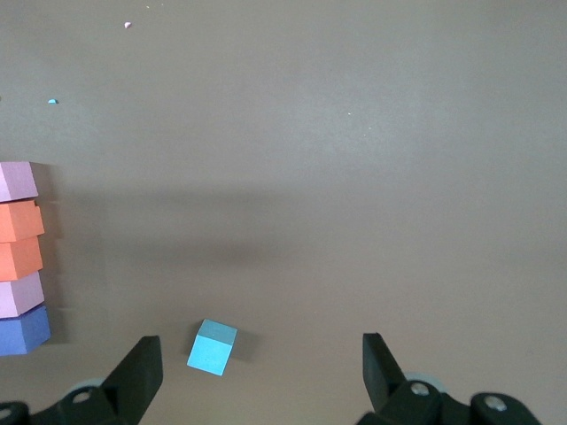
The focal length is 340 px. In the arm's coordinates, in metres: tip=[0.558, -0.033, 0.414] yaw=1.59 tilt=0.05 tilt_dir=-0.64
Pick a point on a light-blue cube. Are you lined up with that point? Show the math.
Light-blue cube: pixel (215, 338)
Where the gripper would land: (284, 209)
Gap right in the picture ≈ -0.116 m
Gap up in the picture ≈ -0.208 m
Picture right, in the arm's axes = (cos(yaw), sin(yaw)) = (cos(1.59), sin(1.59)) = (-0.019, 1.000)
Picture up, in the arm's axes = (-sin(yaw), cos(yaw)) = (-1.000, -0.019)
Move = gap right × picture right + gap up × picture up = -0.116 × (-0.019, 1.000) + (-0.208) × (-1.000, -0.019) = (0.210, -0.112) m
Target = tip + move = (0.558, -0.033) + (0.210, -0.112) = (0.768, -0.145) m
Distance to move = √(0.210² + (-0.112)²) = 0.238 m
Lined up (within 0.02 m)? 0.238 ≥ 0.02, so no
